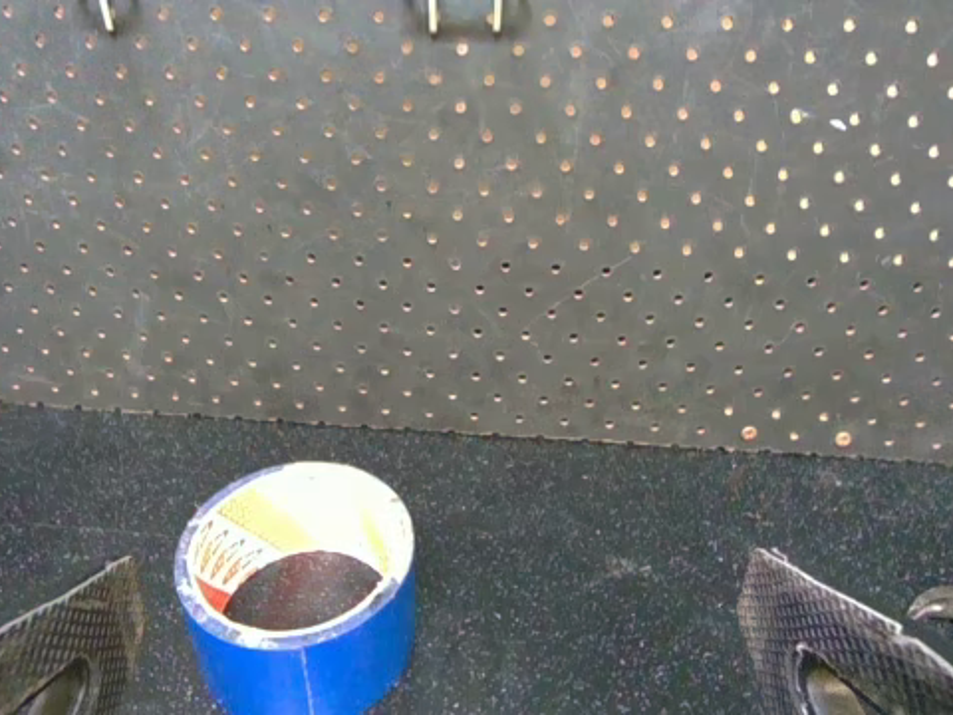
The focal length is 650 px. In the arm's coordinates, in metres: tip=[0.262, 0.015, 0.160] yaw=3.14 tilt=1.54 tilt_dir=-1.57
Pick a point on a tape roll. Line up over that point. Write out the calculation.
Tape roll: at (294, 584)
Going straight down, the gripper lands: below the image
Error right in the image ≈ -0.066 m
Error up in the image ≈ 0.129 m
Image right, in the arm's axes = (cos(yaw), sin(yaw)) = (cos(3.14), sin(3.14)) = (-1.000, 0.002)
Image up, in the arm's axes = (-sin(yaw), cos(yaw)) = (-0.002, -1.000)
Move = error right · image right + error up · image up = -0.066 · (-1.000, 0.002) + 0.129 · (-0.002, -1.000) = (0.066, -0.129) m
Target = tip + move = (0.262, 0.015) + (0.066, -0.129) = (0.328, -0.114) m
Length of the move = √(0.066² + (-0.129)²) = 0.145 m
Lined up before moving (within 0.02 m)? 0.145 ≥ 0.02, so no
